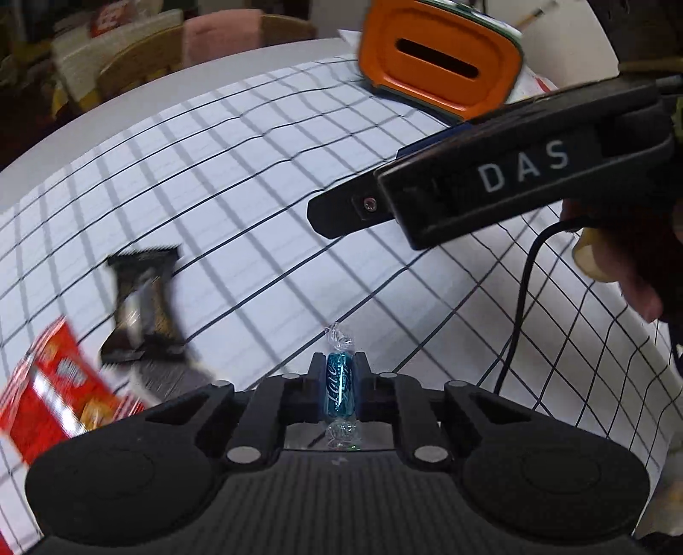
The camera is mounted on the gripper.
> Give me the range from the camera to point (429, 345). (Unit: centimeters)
20.0
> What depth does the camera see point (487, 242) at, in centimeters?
25.5
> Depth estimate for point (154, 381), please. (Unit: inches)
6.1
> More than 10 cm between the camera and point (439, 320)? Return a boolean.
True
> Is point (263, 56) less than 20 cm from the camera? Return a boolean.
False
